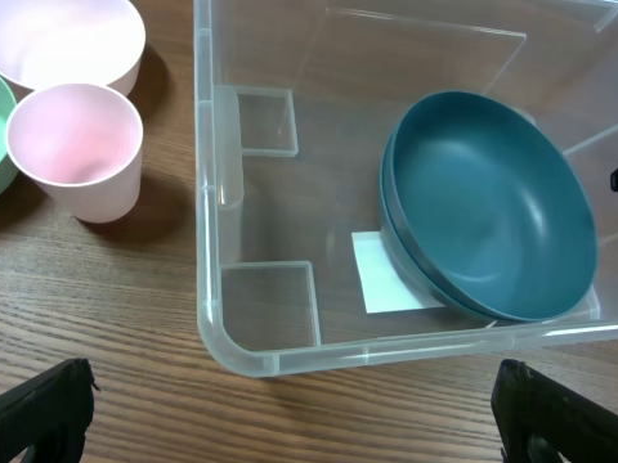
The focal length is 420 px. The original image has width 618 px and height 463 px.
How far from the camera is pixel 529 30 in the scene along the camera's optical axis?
0.358 m

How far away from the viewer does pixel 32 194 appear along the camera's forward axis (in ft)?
1.006

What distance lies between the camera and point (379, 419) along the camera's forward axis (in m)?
0.312

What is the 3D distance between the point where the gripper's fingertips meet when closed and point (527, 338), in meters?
0.175

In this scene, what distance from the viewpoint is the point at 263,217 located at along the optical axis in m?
0.347

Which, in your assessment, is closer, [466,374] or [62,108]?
[62,108]

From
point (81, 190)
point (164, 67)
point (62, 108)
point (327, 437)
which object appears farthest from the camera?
point (164, 67)

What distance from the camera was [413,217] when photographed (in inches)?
14.32

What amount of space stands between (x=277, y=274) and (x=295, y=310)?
32 millimetres

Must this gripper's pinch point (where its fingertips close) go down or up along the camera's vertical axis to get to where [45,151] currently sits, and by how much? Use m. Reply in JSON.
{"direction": "up", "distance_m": 0.089}

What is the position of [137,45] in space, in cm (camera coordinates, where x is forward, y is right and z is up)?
(33.3, -13.9, 15.1)

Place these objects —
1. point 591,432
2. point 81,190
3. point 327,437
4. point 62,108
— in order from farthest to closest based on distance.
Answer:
1. point 327,437
2. point 62,108
3. point 81,190
4. point 591,432

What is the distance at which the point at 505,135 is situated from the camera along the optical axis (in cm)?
39.0

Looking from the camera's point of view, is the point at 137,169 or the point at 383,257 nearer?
the point at 137,169

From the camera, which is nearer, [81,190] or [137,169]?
[81,190]

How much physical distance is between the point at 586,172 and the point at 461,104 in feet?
0.503

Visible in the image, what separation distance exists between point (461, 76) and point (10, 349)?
0.435 metres

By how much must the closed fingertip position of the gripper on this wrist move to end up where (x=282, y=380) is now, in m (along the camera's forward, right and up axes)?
(0.209, -0.015, -0.074)

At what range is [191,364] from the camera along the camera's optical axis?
0.959ft

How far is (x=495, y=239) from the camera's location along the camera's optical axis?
37.9 cm

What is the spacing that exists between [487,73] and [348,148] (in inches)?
6.05

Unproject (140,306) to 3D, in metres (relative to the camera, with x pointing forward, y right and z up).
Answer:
(0.298, -0.121, -0.054)

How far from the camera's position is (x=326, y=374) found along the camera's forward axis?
1.026 feet

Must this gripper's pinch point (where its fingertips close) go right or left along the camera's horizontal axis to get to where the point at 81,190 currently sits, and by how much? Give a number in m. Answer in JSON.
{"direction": "left", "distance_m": 0.130}

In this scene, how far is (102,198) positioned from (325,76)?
23.3 cm

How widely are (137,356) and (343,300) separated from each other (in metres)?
0.159

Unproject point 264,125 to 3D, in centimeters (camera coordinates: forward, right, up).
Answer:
(38.1, -4.1, 9.7)
